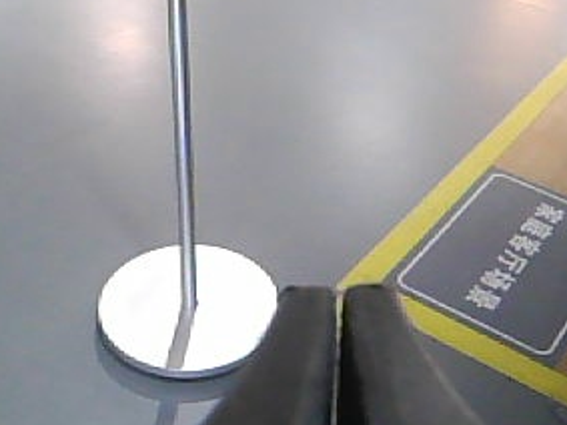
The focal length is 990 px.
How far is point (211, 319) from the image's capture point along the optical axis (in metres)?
1.532

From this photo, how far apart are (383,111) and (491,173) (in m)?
0.295

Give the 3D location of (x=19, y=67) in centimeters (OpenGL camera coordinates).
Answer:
(-57.2, 31.7, -217.0)

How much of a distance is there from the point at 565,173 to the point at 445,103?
32.6 cm

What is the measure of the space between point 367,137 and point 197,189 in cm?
38.6

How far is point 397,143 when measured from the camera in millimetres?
2005

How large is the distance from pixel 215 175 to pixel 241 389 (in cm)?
179.8

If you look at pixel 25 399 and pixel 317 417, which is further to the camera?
pixel 25 399

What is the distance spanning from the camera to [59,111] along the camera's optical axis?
6.696 ft

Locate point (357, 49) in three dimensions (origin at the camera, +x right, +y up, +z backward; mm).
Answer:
(176, 387, -2317)

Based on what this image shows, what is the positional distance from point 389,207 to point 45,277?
61.8 centimetres

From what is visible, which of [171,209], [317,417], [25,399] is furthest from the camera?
[171,209]

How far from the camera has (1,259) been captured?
5.495 ft

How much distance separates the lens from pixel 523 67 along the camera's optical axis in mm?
2290

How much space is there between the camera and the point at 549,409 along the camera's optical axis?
1466 mm

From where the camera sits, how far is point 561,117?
2119 millimetres

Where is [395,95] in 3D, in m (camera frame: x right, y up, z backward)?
(0.248, 0.258, -2.157)

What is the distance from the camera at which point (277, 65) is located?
2.237 meters

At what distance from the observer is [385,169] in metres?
1.927

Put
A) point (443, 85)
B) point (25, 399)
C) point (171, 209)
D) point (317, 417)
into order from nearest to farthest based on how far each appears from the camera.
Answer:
point (317, 417), point (25, 399), point (171, 209), point (443, 85)

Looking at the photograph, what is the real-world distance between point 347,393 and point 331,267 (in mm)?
1589

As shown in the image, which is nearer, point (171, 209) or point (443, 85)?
point (171, 209)
